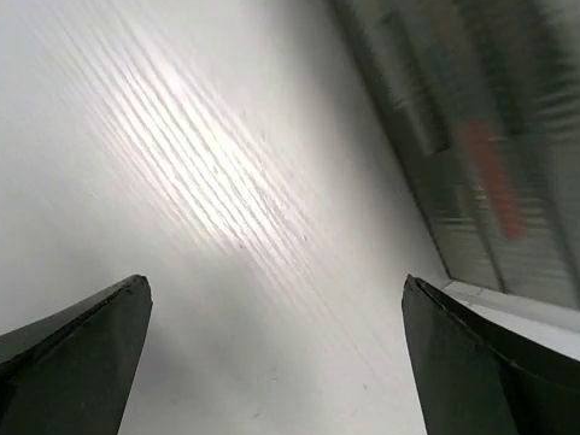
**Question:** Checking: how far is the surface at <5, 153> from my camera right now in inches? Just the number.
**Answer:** 9

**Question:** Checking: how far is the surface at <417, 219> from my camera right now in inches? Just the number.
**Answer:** 12

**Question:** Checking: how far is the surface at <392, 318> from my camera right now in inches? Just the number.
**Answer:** 12

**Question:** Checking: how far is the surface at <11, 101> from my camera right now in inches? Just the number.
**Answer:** 9

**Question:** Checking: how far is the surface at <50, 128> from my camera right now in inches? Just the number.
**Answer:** 10

